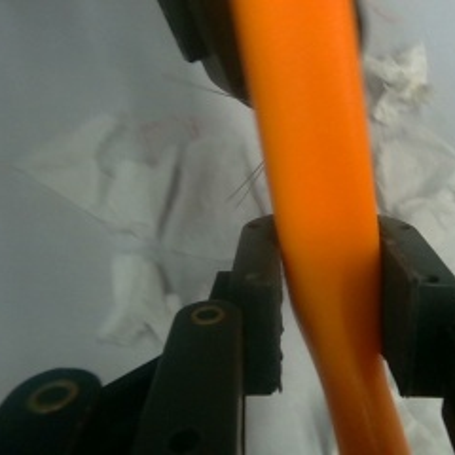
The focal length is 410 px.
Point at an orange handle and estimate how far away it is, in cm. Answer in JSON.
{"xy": [296, 35], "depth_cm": 7.5}
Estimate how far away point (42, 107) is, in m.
0.184
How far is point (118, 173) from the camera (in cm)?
18.1
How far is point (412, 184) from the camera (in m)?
0.199
